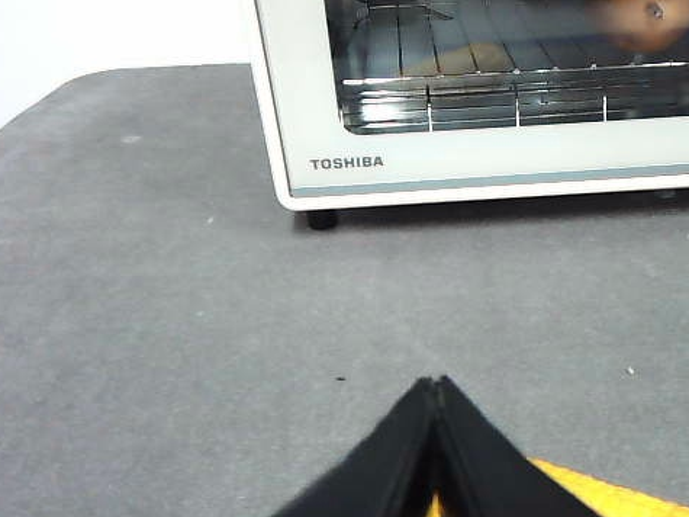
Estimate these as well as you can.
How far should the hand move laterally to line up with the oven?
8.7 cm to the right
What's the approach-axis offset to the oven from the fingertips?
roughly 26.1 cm
